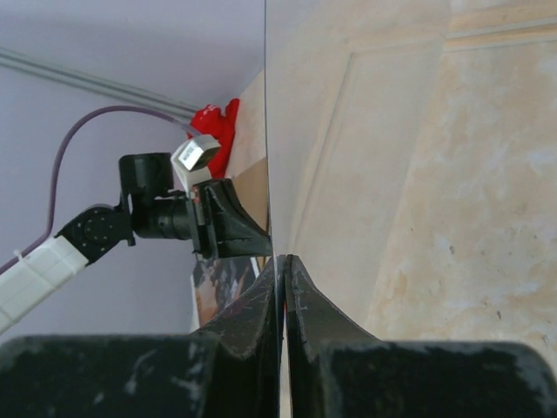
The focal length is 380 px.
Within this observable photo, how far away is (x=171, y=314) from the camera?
912mm

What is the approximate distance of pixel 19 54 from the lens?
0.851 metres

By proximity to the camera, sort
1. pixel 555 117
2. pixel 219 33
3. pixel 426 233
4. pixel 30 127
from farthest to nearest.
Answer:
pixel 30 127
pixel 219 33
pixel 426 233
pixel 555 117

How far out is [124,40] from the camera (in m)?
0.772

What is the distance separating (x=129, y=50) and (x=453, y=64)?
708mm

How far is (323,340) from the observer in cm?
7.2

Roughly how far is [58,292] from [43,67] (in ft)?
1.662

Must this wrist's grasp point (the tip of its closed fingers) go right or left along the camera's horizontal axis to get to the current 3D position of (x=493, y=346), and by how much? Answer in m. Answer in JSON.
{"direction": "right", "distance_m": 0.016}

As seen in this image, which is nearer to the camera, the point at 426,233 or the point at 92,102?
the point at 426,233

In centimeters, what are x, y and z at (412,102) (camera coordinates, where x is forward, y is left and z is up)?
(33.7, -12.3, 9.7)

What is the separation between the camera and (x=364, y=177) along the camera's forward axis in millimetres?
383

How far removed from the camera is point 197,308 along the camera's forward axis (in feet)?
2.731

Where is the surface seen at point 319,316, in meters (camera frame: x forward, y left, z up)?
(0.087, -0.010, -0.025)

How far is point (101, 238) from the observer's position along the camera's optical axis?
48.6cm

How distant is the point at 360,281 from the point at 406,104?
0.171 metres

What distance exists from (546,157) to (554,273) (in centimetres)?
7.0

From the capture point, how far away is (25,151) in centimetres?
84.3

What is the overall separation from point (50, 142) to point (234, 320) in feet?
3.109

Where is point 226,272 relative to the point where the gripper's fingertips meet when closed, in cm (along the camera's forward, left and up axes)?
(56.1, 9.9, -9.7)

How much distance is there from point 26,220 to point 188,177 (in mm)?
553

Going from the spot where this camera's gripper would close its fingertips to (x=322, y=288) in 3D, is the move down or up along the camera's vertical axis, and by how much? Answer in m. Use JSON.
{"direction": "down", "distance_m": 0.066}

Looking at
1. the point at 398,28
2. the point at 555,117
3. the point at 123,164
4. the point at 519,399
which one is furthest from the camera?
the point at 123,164

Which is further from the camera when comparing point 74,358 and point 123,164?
point 123,164

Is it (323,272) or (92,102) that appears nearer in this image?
(323,272)

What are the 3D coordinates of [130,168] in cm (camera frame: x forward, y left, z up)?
(50.6, 19.4, 5.3)

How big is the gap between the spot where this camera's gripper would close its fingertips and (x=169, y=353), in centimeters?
11.7

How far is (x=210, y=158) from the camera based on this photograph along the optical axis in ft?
1.586
